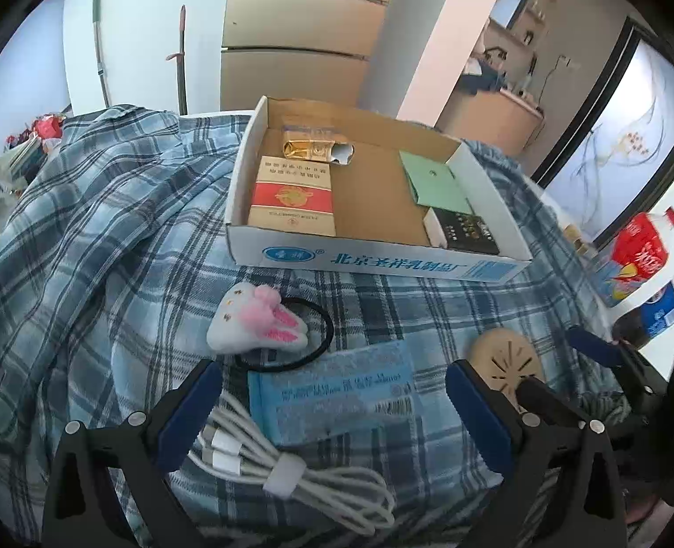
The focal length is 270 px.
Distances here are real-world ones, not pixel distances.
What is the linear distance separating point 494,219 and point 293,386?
0.806 feet

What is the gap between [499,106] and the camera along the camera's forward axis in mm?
1068

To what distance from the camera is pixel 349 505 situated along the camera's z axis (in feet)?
0.307

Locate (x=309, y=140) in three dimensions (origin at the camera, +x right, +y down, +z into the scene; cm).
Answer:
(-2.1, -10.7, 19.8)

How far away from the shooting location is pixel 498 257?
18.3cm

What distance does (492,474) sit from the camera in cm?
12.3

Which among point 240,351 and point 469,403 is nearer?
point 469,403

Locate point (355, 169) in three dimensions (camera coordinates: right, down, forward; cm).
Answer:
(1.9, -10.3, 25.3)

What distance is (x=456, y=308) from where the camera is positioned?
0.642ft

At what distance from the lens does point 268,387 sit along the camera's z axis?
0.114 m

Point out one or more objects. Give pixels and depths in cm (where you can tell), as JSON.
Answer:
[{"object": "plush bunny", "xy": [257, 325], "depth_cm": 12.5}, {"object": "black hair tie", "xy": [290, 334]}, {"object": "tan slotted disc", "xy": [507, 360], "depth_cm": 16.3}, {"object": "blue tissue packet", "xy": [330, 393], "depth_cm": 11.4}]

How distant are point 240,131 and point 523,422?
326mm

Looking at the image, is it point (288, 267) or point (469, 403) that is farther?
point (288, 267)

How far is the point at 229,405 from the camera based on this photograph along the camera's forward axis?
11.4cm

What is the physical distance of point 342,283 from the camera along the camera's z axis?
0.181m

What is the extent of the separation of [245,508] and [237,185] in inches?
7.14

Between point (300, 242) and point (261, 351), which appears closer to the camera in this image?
point (261, 351)

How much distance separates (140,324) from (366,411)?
137mm
